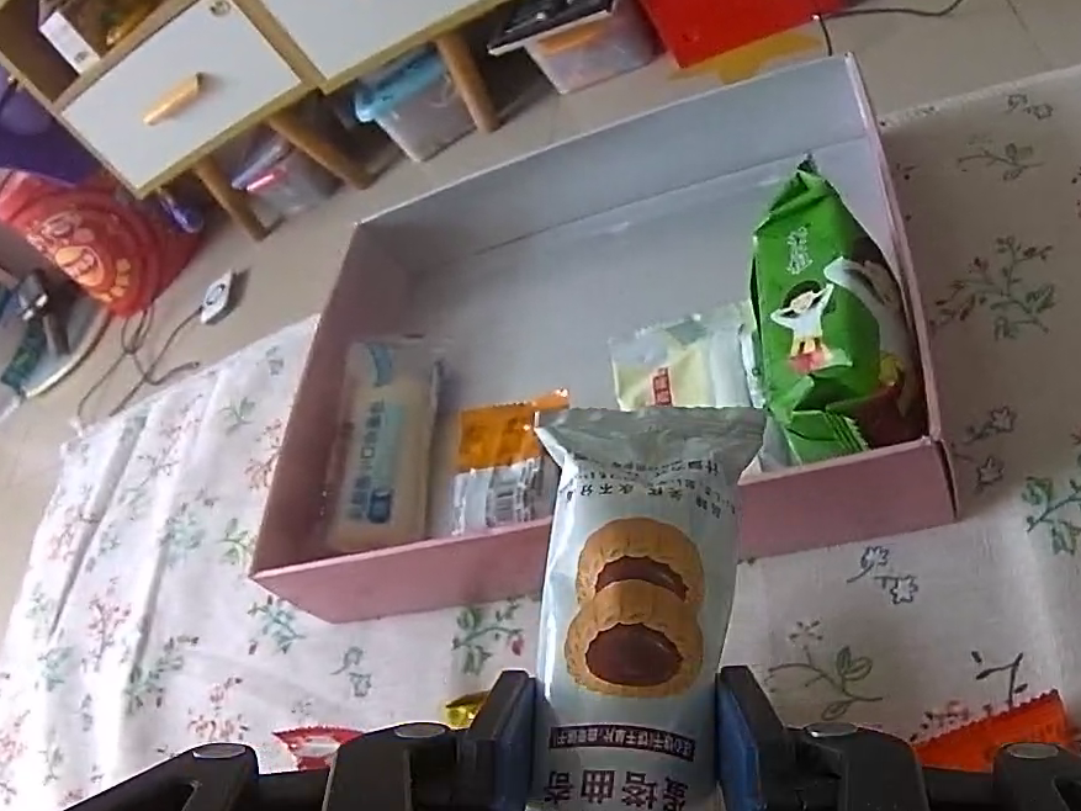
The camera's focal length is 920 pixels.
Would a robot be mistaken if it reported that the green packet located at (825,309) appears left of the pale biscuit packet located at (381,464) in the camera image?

yes

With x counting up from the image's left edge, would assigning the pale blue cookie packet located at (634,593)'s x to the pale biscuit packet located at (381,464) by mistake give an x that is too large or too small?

too large

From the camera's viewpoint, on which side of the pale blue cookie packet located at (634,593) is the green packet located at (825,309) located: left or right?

right

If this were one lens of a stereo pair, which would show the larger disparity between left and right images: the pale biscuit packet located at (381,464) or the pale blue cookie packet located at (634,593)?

the pale blue cookie packet

